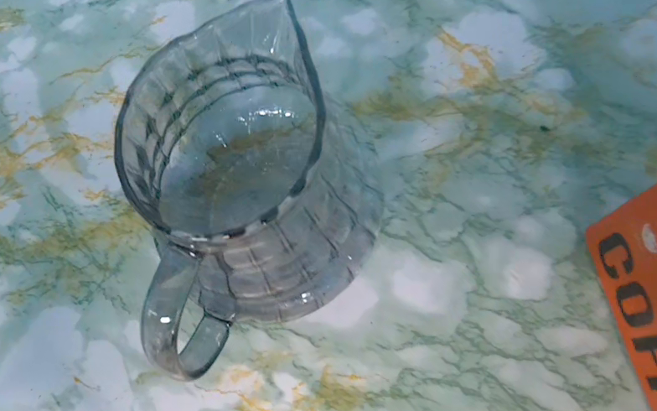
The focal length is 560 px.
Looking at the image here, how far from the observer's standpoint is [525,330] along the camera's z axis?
256 millimetres

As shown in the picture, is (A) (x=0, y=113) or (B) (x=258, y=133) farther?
(A) (x=0, y=113)

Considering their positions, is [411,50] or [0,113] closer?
[411,50]

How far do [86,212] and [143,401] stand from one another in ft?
0.341

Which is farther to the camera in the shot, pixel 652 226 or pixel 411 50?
pixel 411 50

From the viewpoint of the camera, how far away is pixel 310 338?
0.263 metres

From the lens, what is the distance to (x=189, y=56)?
0.214 metres

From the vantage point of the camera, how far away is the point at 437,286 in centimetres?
26.5

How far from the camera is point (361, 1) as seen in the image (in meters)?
0.310

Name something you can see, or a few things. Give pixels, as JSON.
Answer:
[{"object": "clear glass server", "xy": [238, 197]}]

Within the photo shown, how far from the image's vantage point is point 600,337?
253 mm

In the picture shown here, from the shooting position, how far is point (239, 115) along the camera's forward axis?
300mm

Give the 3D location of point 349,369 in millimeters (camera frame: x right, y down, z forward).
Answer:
(8, 70, 258)

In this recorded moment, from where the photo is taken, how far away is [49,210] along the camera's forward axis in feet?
0.976

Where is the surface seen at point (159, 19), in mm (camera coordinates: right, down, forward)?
(-99, -102, 324)

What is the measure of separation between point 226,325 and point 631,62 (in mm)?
206

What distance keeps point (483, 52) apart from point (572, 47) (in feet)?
0.118

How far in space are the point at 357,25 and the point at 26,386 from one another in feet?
0.819
